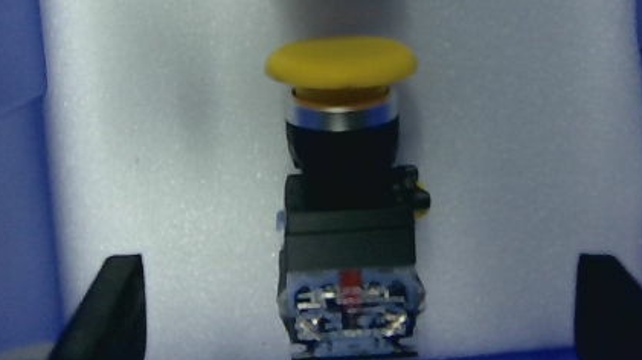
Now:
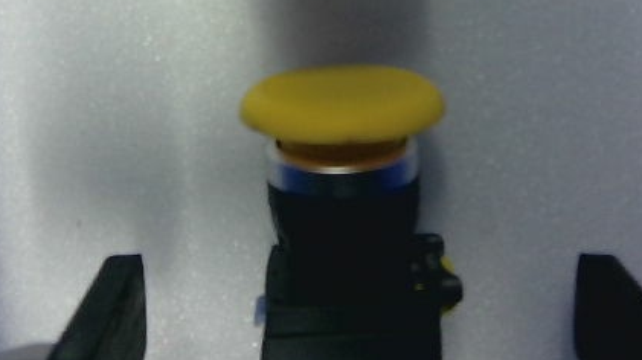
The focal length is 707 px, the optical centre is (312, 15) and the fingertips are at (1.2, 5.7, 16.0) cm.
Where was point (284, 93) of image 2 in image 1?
[297, 55]
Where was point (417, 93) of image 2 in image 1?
[396, 54]
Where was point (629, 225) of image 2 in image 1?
[561, 160]
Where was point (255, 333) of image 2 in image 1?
[275, 243]
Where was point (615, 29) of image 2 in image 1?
[550, 8]
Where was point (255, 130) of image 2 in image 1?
[276, 81]
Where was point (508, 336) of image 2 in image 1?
[469, 247]
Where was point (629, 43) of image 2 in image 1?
[560, 19]
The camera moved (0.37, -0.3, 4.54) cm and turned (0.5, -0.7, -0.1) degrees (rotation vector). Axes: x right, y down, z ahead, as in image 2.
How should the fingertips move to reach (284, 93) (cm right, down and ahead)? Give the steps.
Match in image 1: (297, 55)
Lens distortion: small
Corrected for the turn = (297, 55) rotated by (-0.5, 0.7, 0.1) degrees = (306, 61)
Parallax in y = 61 - 93 = -32 px
Pixels from centre = 61 - 15 = 46 px
Depth = (focal length · move down - pixels from centre · move ahead) / parallax = (707 · (-0.3) - 46 · 4.54) / (-32) = (-212.1 - 208.84) / (-32) = -420.94 / (-32) = 13.2 cm
Right of the camera = (x - centre x) · depth / focal length = (284 - 312) · 13.2 / 707 = -0.5 cm
Down from the camera = (y - centre y) · depth / focal length = (93 - 15) · 13.2 / 707 = 1.5 cm
From the fingertips = (right, down, depth) - fingertips = (-0.5, 1.5, 13.2) - (1.2, 5.7, 16.0) = (-1.7, -4.2, -2.8) cm
Between the fingers? no
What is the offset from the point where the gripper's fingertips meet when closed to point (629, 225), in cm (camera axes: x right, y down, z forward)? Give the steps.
Match in image 1: (561, 160)
Lens distortion: small
Corrected for the turn = (561, 160) rotated by (-0.5, 0.7, 0.1) degrees = (571, 168)
Parallax in x = 571 - 629 = -58 px
Pixels from centre = 571 - 312 = 259 px
Depth = (focal length · move right - pixels from centre · move ahead) / parallax = (707 · 0.37 - 259 · 4.54) / (-58) = (261.59 - 1175.86) / (-58) = -914.27 / (-58) = 15.8 cm
Right of the camera = (x - centre x) · depth / focal length = (629 - 312) · 15.8 / 707 = 7.1 cm
Down from the camera = (y - centre y) · depth / focal length = (225 - 15) · 15.8 / 707 = 4.7 cm
From the fingertips = (right, down, depth) - fingertips = (7.1, 4.7, 15.8) - (1.2, 5.7, 16.0) = (5.9, -1.0, -0.2) cm
Between the fingers? no
